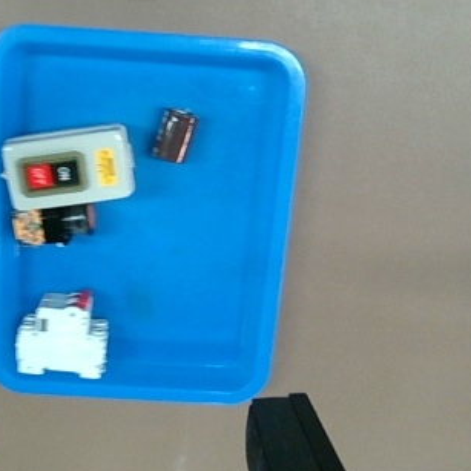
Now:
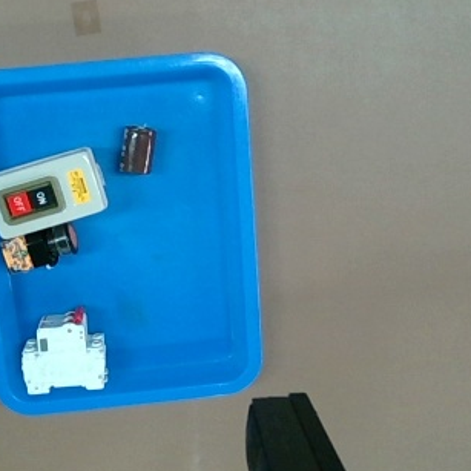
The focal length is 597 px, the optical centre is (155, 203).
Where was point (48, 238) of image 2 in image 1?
[64, 215]
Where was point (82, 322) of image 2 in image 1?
[86, 308]
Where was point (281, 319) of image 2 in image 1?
[295, 335]
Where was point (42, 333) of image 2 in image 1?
[43, 313]
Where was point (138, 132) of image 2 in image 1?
[179, 117]
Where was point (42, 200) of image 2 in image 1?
[64, 175]
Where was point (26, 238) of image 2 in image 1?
[42, 212]
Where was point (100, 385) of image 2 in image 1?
[96, 375]
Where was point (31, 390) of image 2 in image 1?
[23, 368]
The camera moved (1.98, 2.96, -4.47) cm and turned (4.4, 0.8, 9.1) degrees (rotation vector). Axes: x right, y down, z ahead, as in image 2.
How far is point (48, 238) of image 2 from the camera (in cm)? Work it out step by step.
Match in image 1: (64, 215)
Lens distortion: small
Without the rotation = (64, 215) rotated by (-4.4, -0.8, -9.1) degrees = (62, 276)
Disparity in y = 276 - 238 = 38 px
Pixels from centre = 276 - 203 = 73 px
Depth = (focal length * move down - pixels from centre * move ahead) / disparity = (597 * 2.96 - 73 * (-4.47)) / 38 = (1767.12 - (-326.31)) / 38 = 2093.43 / 38 = 55.1 cm
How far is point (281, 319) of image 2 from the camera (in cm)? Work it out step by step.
Match in image 1: (295, 335)
Lens distortion: small
Without the rotation = (295, 335) rotated by (-4.4, -0.8, -9.1) degrees = (312, 360)
Disparity in y = 360 - 319 = 41 px
Pixels from centre = 360 - 203 = 157 px
Depth = (focal length * move down - pixels from centre * move ahead) / disparity = (597 * 2.96 - 157 * (-4.47)) / 41 = (1767.12 - (-701.79)) / 41 = 2468.91 / 41 = 60.2 cm
